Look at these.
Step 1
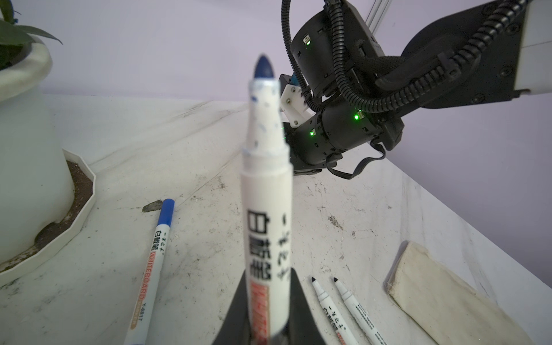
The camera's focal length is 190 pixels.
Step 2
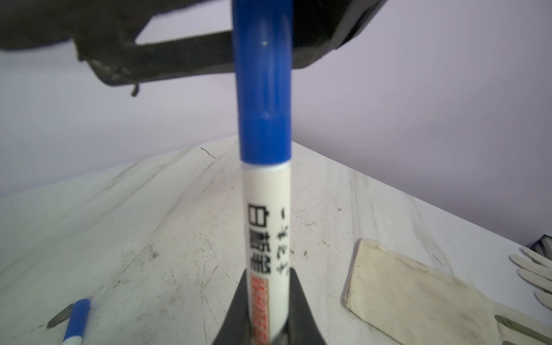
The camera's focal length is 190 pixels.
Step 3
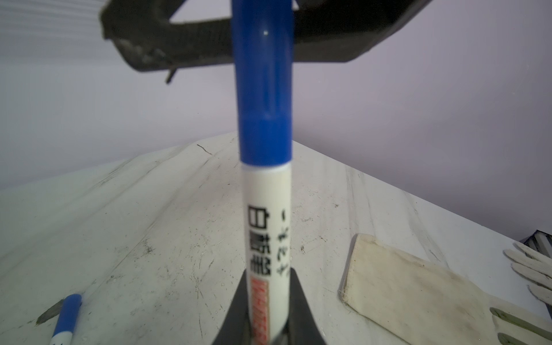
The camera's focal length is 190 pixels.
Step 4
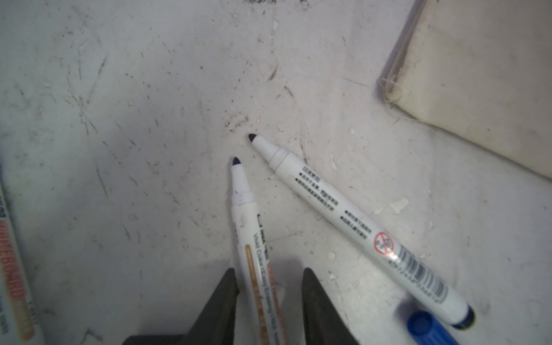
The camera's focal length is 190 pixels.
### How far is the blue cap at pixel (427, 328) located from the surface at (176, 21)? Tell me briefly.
Just about 204 mm.

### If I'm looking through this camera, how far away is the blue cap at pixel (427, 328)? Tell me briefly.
Maybe 84 mm.

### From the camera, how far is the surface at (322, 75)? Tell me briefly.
About 114 mm.

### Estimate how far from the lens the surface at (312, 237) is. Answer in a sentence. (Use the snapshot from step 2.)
It's 329 mm away.

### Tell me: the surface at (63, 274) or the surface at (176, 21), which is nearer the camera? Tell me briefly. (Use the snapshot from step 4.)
The surface at (63, 274), I think.

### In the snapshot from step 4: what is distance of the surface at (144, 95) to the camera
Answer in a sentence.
It's 118 mm away.

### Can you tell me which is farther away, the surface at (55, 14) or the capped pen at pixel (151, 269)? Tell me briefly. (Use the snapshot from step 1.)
the surface at (55, 14)

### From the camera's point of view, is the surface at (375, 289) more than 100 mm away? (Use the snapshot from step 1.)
yes

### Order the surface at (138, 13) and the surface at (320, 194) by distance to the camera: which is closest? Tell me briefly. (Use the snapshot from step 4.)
Going with the surface at (320, 194).

